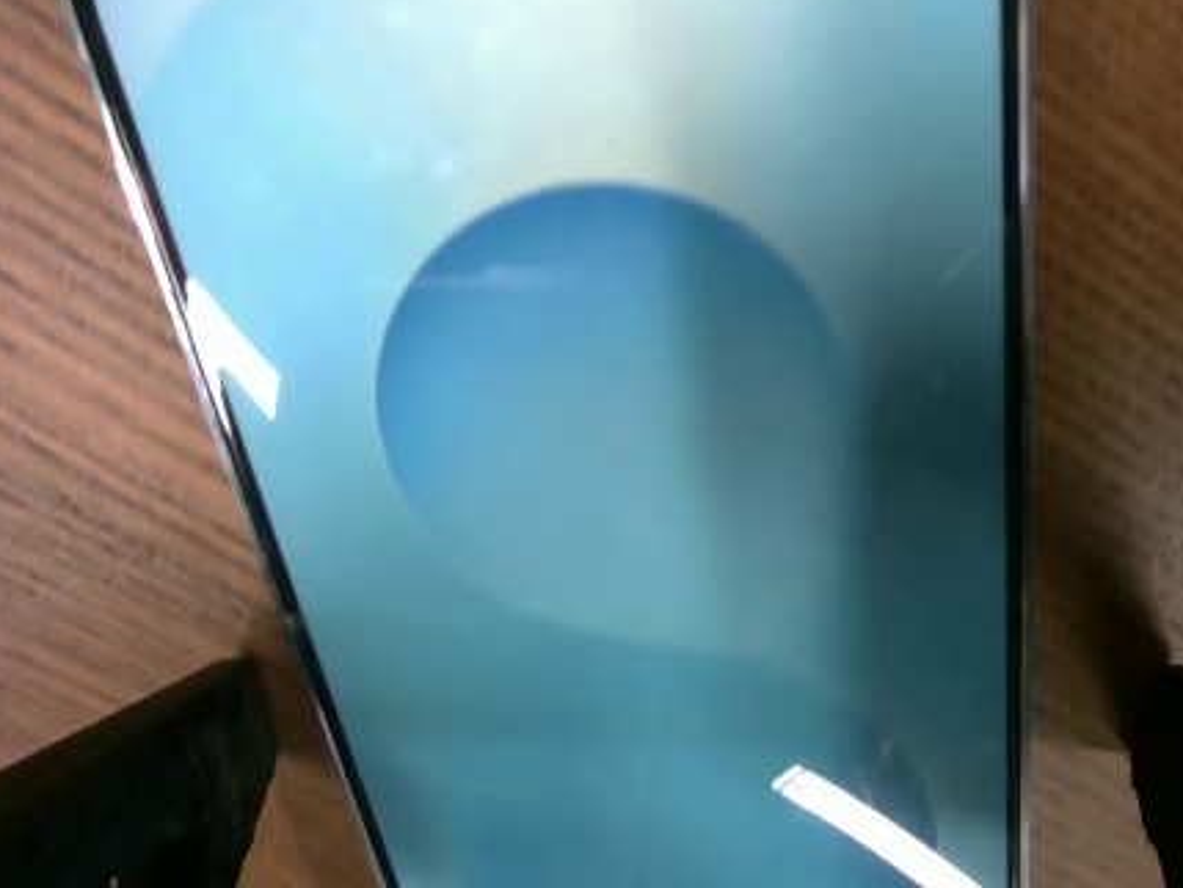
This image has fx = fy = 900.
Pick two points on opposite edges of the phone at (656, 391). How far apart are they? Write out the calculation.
Actual size ≈ 7.8 cm
Endpoints: (199, 391), (1024, 391)
Size in the image = 1024 - 199 = 825 px
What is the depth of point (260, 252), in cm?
7.8
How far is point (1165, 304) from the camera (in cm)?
8.3
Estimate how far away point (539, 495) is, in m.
0.084
